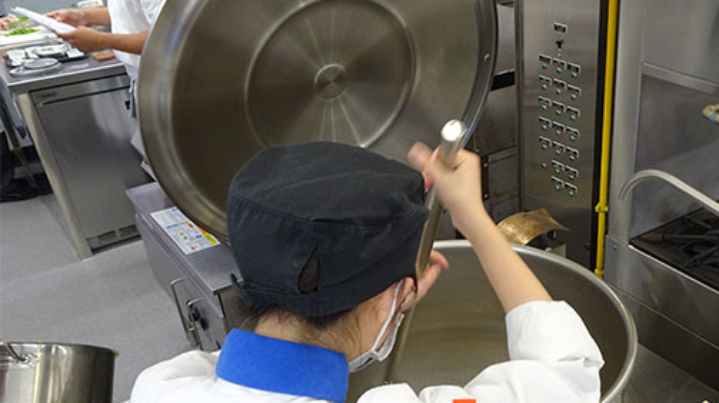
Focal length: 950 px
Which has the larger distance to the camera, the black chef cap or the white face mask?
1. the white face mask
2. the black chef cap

1

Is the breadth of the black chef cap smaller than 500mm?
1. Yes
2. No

1

